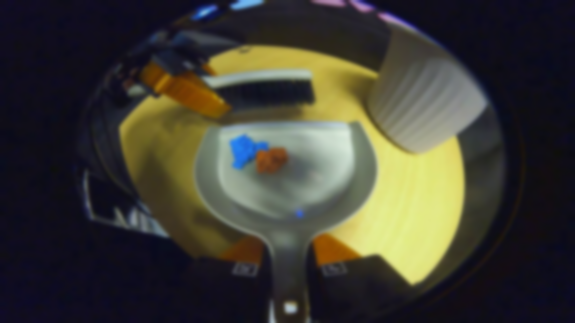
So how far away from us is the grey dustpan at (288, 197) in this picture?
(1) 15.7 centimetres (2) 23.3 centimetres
(1)
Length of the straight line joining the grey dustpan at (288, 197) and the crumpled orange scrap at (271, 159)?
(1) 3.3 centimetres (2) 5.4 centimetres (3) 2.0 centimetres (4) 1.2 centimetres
(2)
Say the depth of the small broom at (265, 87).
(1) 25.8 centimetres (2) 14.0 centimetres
(2)
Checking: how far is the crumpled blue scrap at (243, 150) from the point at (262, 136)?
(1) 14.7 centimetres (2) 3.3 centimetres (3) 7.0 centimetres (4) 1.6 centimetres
(2)
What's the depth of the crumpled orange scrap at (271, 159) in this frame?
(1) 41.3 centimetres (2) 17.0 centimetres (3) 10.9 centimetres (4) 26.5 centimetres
(2)
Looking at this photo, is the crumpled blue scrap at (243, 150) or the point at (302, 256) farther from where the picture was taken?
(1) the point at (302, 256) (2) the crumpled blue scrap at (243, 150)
(2)
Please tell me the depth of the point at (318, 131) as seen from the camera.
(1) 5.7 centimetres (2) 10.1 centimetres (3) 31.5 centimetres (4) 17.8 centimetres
(4)
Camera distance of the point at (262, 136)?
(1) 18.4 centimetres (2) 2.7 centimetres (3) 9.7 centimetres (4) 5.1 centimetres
(1)
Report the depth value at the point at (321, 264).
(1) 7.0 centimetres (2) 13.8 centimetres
(1)
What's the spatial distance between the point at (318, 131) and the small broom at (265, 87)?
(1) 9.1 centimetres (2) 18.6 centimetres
(1)
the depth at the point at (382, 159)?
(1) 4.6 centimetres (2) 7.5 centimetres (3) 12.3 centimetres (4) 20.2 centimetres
(4)
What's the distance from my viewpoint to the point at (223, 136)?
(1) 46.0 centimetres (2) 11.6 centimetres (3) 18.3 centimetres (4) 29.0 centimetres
(3)
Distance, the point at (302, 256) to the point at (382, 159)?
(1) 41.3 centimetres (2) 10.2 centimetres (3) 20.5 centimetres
(3)
